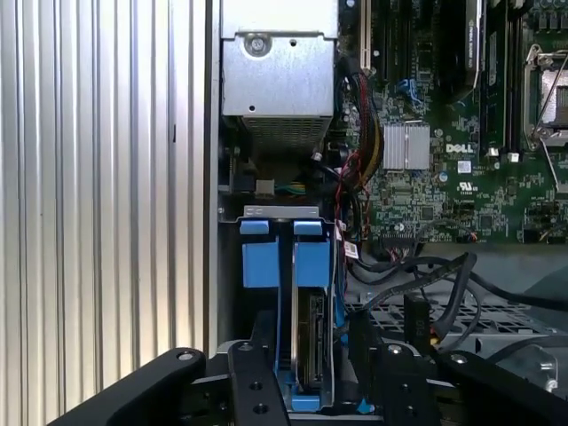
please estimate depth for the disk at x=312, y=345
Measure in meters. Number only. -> 0.213
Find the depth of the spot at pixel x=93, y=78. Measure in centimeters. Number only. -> 35.9
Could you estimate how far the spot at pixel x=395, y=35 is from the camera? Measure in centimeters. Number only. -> 33.5
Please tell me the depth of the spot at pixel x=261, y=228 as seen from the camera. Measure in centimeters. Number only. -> 20.2
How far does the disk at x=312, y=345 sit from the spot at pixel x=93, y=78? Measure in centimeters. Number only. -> 34.1
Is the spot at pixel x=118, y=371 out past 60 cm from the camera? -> no
